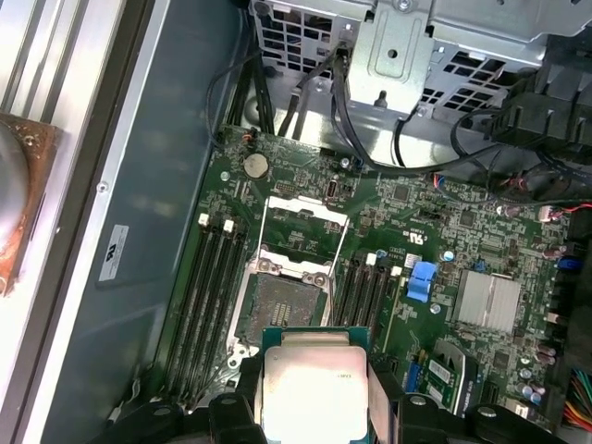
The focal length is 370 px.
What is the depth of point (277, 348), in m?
0.151
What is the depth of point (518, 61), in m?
0.233
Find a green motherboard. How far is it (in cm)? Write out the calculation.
Location: (401, 224)
Endpoints: (183, 257), (536, 349)
Span in the image = √((536 − 183)² + (349 − 257)²) = 365 px
Physical span ≈ 29.7 cm
Depth = focal length × physical span / span in the image = 370 × 29.7 / 365 = 30.1 cm
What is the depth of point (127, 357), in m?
0.250
